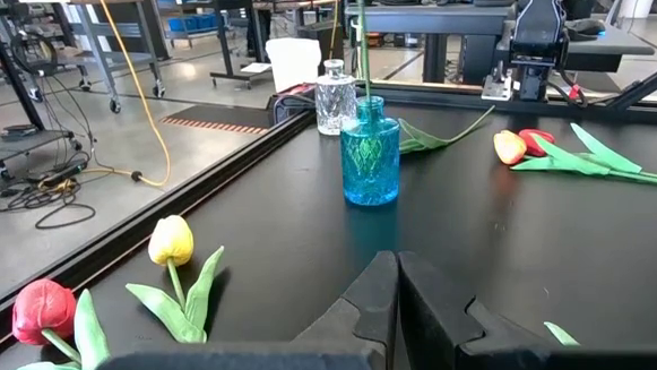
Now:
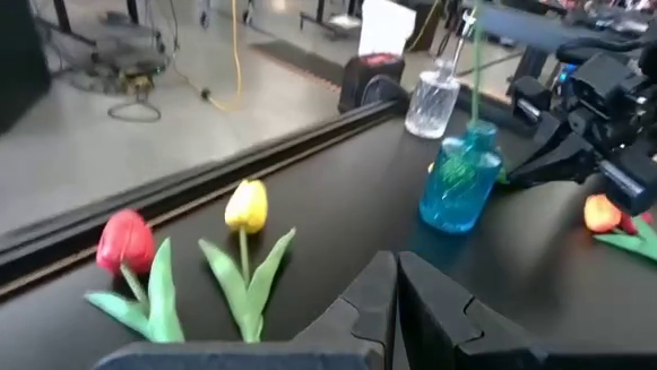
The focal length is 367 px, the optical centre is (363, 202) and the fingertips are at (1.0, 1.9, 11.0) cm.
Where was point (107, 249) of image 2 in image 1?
[22, 320]
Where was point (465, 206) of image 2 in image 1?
[381, 176]
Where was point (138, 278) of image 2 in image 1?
[64, 339]
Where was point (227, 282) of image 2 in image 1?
[162, 311]
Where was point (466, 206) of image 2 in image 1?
[382, 175]
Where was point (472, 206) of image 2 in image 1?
[387, 173]
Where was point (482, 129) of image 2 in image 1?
[370, 101]
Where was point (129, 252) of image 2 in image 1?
[47, 316]
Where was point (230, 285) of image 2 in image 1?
[165, 313]
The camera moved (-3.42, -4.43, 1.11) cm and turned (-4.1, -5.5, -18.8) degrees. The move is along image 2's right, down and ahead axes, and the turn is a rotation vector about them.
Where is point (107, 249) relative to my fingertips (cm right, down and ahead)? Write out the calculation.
Same point in image 1: (22, 320)
Lens distortion: small
Corrected for the turn = (22, 320) rotated by (4.1, 5.5, 18.8) degrees = (71, 184)
Parallax in y = 184 − 249 = -65 px
Pixels from centre = 184 − 202 = -18 px
Depth = (focal length × move down − pixels from centre × move ahead) / parallax = (367 × (-4.43) − (-18) × 1.11) / (-65) = (-1625.81 − (-19.98)) / (-65) = -1605.83 / (-65) = 24.7 cm
Right of the camera ≈ -17.4 cm
Down from the camera ≈ 3.2 cm
Offset = (right, down, depth) − fingertips = (-17.4, 3.2, 24.7) − (1.0, 1.9, 11.0) = (-18.4, 1.3, 13.7) cm
Between the fingers? no
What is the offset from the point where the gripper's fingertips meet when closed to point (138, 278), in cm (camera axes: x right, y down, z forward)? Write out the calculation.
Same point in image 1: (64, 339)
Lens distortion: small
Corrected for the turn = (64, 339) rotated by (4.1, 5.5, 18.8) degrees = (101, 213)
Parallax in y = 213 − 278 = -65 px
Pixels from centre = 213 − 202 = 11 px
Depth = (focal length × move down − pixels from centre × move ahead) / parallax = (367 × (-4.43) − 11 × 1.11) / (-65) = (-1625.81 − 12.21) / (-65) = -1638.02 / (-65) = 25.2 cm
Right of the camera ≈ -15.7 cm
Down from the camera ≈ 5.3 cm
Offset = (right, down, depth) − fingertips = (-15.7, 5.3, 25.2) − (1.0, 1.9, 11.0) = (-16.7, 3.4, 14.2) cm
Between the fingers? no
